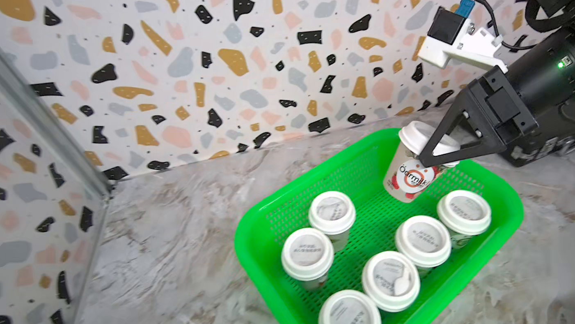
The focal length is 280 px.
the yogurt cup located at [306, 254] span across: 72mm.
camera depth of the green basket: 500mm.
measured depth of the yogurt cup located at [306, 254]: 380mm.
